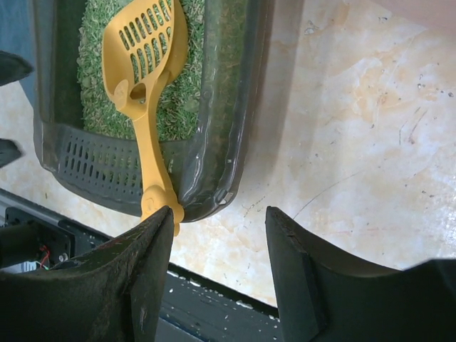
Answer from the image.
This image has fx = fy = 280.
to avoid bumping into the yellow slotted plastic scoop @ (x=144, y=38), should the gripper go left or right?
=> right
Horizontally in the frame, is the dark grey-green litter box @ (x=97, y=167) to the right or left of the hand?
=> left
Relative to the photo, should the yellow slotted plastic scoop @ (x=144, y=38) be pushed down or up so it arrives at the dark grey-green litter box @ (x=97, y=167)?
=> down
